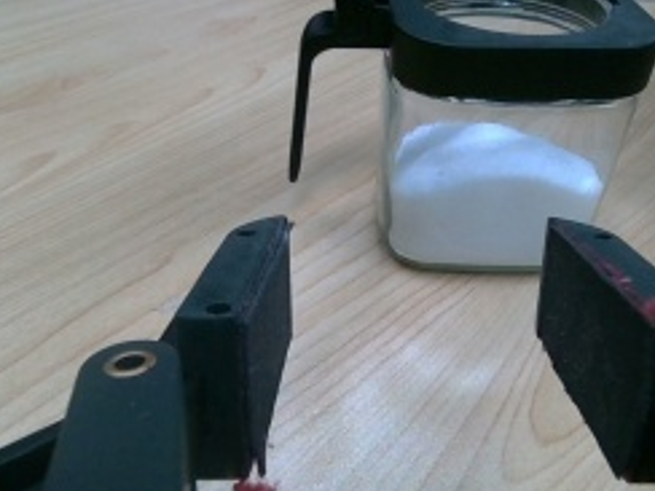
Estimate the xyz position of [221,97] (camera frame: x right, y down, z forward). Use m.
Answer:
(-0.053, -0.074, 0.294)

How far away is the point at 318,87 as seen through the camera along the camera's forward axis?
302mm

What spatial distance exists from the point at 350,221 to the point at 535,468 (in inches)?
4.29

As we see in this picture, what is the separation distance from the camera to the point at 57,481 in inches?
2.08

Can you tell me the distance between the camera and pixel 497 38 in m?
0.144

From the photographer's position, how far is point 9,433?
15.8 centimetres

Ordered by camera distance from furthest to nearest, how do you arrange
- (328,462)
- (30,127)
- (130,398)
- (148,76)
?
(148,76), (30,127), (328,462), (130,398)

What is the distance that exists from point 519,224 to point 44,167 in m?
0.194

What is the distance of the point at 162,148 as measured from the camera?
25.9 centimetres

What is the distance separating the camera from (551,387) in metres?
0.163

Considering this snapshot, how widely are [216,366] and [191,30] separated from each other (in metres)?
0.328

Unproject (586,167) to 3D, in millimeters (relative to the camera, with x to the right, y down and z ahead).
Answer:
(77, -23, 169)

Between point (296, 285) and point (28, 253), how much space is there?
97 mm

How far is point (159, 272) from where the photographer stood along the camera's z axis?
202 millimetres

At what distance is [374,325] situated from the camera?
0.595 ft

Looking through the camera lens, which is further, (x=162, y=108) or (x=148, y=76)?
(x=148, y=76)

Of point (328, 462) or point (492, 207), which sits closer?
point (328, 462)

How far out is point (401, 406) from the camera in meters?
0.160

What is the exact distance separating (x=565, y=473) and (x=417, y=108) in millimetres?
104

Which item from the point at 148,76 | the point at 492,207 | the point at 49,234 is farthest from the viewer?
the point at 148,76

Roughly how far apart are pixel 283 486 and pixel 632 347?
0.099m

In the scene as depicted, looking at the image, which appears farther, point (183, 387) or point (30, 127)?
point (30, 127)

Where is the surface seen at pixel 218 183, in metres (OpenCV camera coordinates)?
(-0.044, -0.025, 0.239)
